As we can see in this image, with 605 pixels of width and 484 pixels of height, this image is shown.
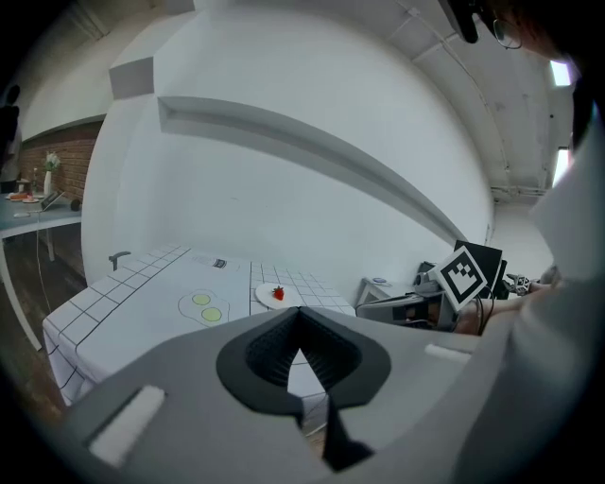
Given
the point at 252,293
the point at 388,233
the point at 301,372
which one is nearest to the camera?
the point at 301,372

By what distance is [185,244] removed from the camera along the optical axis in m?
0.68

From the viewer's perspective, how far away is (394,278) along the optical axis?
1131mm

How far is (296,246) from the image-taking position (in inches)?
32.87

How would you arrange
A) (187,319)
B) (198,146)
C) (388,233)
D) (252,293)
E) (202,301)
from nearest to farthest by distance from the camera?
(187,319) < (202,301) < (252,293) < (198,146) < (388,233)

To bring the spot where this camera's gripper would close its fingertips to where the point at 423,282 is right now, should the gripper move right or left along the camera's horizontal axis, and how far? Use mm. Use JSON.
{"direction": "right", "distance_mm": 191}

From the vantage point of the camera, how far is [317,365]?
0.07 m

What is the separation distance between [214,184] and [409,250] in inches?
61.62

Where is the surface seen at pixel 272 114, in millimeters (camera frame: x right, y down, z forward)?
(-138, -600, 542)

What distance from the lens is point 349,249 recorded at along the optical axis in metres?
0.93

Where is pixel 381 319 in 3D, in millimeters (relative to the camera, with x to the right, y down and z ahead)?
(114, 114, 173)

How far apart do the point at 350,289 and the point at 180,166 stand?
135.8 centimetres

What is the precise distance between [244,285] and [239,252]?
1.143ft

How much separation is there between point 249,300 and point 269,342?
37.0 cm

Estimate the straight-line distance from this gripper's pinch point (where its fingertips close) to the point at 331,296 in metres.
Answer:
0.51

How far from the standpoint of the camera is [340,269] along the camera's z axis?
3.125 ft

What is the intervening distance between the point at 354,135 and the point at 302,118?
0.29 metres

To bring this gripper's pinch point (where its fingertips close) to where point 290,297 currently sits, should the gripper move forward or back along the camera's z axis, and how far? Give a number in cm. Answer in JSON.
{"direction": "forward", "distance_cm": 35.5}

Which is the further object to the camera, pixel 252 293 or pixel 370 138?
pixel 370 138

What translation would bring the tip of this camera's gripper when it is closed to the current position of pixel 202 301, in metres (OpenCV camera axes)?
(-0.261, 0.102, 0.196)

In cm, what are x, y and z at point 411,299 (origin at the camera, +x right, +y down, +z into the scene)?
(15.6, 8.3, 16.5)

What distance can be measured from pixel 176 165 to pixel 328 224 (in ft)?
3.12

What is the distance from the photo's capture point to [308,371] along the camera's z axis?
21.3cm

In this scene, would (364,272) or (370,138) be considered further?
(364,272)

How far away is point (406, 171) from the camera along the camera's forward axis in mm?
764

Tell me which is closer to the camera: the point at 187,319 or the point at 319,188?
the point at 187,319

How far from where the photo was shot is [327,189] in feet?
2.67
